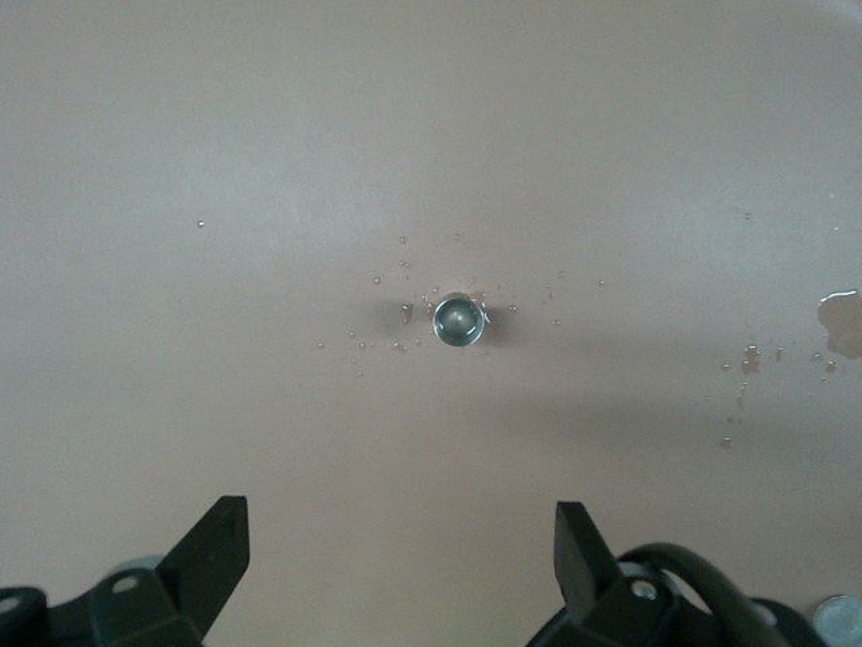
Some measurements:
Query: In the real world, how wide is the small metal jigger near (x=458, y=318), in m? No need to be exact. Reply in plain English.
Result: About 0.05 m.
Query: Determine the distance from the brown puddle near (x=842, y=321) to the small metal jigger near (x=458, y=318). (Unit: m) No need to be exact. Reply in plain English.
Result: Just about 0.46 m.
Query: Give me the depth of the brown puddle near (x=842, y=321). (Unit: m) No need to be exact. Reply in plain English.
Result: Roughly 0.60 m from the viewpoint.
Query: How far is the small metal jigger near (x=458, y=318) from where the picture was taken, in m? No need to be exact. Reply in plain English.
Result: Somewhere near 0.51 m.
